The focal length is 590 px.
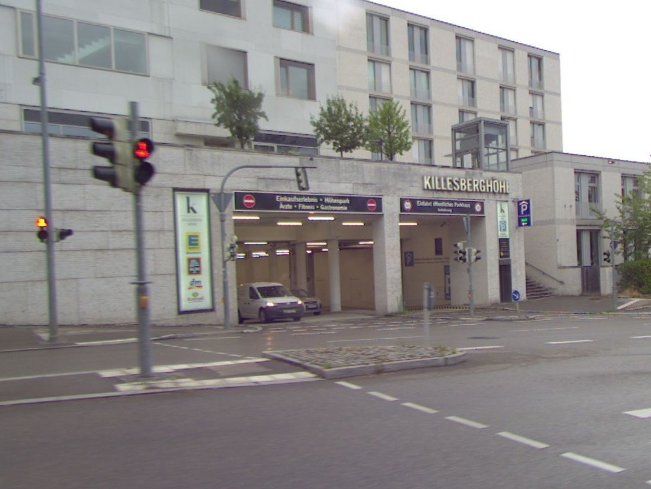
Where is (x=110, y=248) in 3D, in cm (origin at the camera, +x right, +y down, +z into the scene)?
(-762, 15, 2208)

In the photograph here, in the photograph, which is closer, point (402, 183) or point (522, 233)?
point (402, 183)

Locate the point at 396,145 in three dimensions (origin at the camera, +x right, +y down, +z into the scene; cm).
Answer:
(467, -618, 3839)

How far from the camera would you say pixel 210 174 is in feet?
79.2

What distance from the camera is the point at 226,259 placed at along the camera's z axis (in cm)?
2099

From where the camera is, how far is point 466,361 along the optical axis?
9.08m

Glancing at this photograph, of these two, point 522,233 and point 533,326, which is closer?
point 533,326

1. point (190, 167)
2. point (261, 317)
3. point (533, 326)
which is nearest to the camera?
point (533, 326)

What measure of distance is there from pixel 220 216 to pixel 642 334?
1369cm

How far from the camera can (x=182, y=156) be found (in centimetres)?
2359

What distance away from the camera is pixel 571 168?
36533 millimetres

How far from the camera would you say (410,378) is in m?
7.86

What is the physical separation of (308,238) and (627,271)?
18151 mm

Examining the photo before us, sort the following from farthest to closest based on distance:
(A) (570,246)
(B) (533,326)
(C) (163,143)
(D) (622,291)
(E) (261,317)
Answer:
(A) (570,246), (D) (622,291), (C) (163,143), (E) (261,317), (B) (533,326)

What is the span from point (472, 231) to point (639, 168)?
37.8 ft

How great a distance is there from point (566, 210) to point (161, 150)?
81.2 ft

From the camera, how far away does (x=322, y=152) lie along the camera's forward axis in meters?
32.6

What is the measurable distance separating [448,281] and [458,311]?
6.79 meters

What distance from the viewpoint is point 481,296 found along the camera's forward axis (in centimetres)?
3203

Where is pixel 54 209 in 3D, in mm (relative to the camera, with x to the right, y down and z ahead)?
(-9125, -1133, 21239)

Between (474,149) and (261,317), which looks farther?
(474,149)

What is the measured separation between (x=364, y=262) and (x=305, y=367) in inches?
1441

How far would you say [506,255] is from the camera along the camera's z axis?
32737 millimetres
